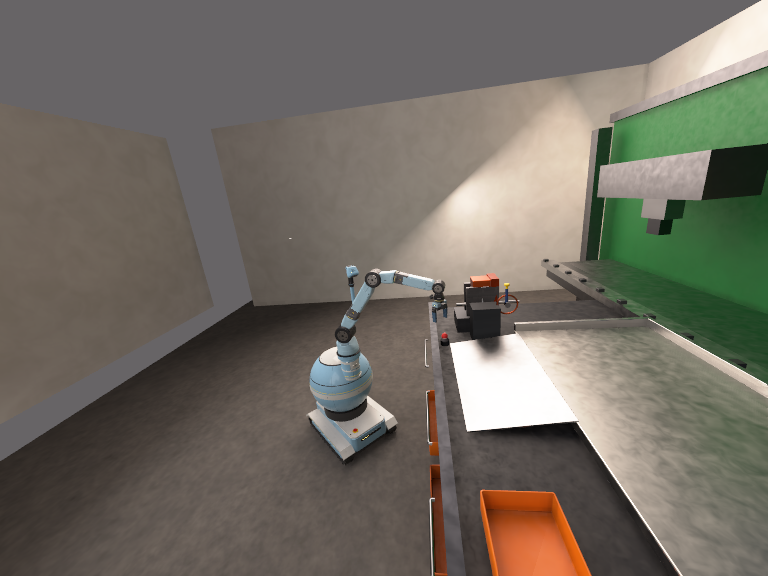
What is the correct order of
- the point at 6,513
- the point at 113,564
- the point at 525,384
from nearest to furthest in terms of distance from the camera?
the point at 525,384, the point at 113,564, the point at 6,513

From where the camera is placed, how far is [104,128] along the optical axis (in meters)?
4.55

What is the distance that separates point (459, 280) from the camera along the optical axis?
566.4 centimetres

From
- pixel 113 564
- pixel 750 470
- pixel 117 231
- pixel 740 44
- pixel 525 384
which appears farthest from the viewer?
pixel 117 231

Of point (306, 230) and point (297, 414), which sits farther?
point (306, 230)

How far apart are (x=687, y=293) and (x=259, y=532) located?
3.78m

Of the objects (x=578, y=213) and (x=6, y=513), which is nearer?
(x=6, y=513)

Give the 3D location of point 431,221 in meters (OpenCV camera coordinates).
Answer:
(0.857, -1.200, 5.395)

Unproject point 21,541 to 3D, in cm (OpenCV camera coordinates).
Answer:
(-242.1, 169.3, 199.7)

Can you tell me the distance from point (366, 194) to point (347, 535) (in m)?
4.78

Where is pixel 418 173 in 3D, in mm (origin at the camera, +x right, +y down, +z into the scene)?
(597, -1981, 5175)

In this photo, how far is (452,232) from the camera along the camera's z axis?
5.41 metres

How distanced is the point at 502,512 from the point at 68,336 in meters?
5.40

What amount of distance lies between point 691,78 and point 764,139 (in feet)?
8.39

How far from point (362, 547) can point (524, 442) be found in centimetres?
121.6

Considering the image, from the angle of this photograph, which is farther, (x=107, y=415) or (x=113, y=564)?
(x=107, y=415)

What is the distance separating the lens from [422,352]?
3820mm

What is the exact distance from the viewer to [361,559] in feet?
5.58

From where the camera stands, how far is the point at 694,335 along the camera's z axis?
5.939 feet

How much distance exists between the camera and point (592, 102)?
4581mm

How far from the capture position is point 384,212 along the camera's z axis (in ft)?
17.86

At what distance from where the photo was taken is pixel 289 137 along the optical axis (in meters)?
5.24

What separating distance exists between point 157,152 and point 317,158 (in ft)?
9.70
